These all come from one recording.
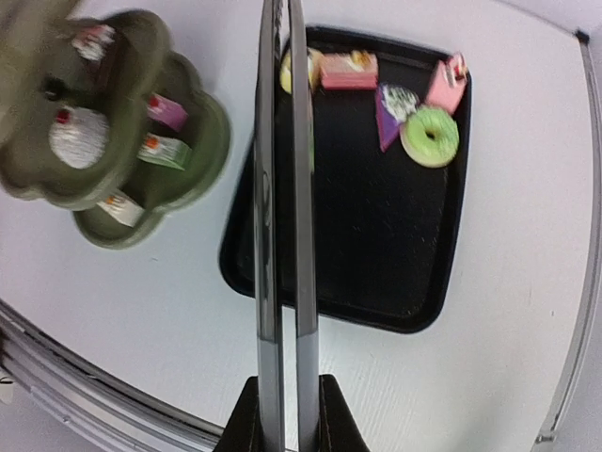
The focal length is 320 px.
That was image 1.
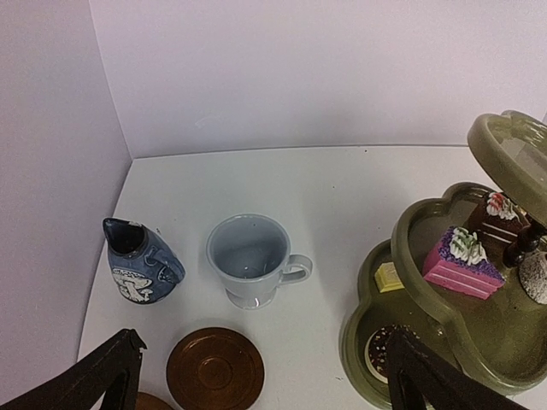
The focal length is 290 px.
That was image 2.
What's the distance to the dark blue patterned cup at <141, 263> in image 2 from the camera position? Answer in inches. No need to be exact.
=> 12
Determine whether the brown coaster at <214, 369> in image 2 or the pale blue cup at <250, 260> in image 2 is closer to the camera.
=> brown coaster
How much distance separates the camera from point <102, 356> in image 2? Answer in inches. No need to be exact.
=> 3
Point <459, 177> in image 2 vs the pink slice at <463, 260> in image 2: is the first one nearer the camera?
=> No.
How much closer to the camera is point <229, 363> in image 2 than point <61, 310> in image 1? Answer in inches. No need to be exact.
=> 3
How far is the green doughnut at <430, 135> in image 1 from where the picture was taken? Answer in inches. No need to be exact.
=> 13
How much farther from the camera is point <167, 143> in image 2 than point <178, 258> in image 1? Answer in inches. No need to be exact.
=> 8
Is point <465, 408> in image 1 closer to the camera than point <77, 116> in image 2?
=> Yes.
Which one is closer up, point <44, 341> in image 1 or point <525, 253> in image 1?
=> point <525, 253> in image 1
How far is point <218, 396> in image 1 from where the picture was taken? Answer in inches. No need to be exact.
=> 13
